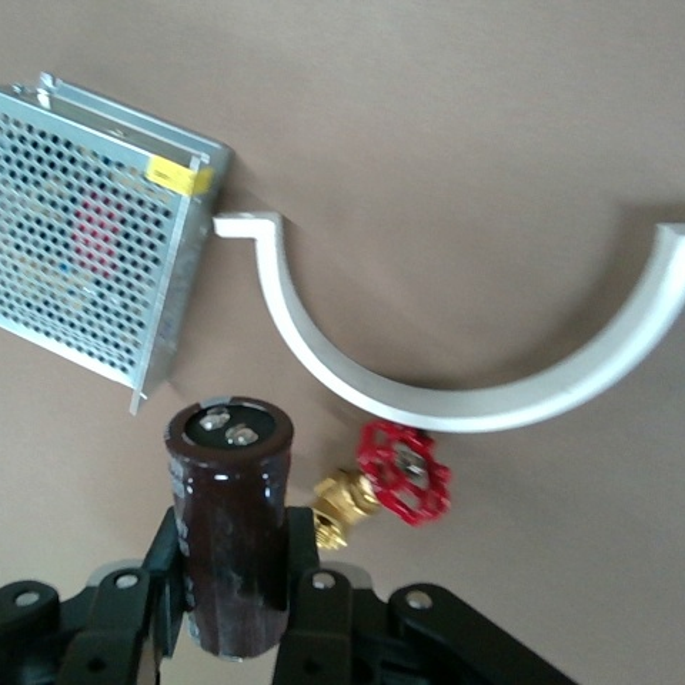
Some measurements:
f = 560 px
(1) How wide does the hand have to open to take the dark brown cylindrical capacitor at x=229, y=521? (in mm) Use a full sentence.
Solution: The width across the dark brown cylindrical capacitor at x=229, y=521 works out to 26 mm.
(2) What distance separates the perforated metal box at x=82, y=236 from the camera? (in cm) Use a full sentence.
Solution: The distance between the lens and the perforated metal box at x=82, y=236 is 23.8 cm.
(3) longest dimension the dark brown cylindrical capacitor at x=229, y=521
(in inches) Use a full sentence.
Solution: The true length of the dark brown cylindrical capacitor at x=229, y=521, not its pixel size, is 2.5 in.
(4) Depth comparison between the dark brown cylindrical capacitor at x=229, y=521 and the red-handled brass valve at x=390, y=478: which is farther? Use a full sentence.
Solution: Depth comparison of the dark brown cylindrical capacitor at x=229, y=521 and the red-handled brass valve at x=390, y=478: the farther is the red-handled brass valve.
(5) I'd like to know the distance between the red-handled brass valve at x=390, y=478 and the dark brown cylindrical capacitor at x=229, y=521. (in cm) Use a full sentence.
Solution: The real-world distance between the red-handled brass valve at x=390, y=478 and the dark brown cylindrical capacitor at x=229, y=521 is approximately 13.6 cm.
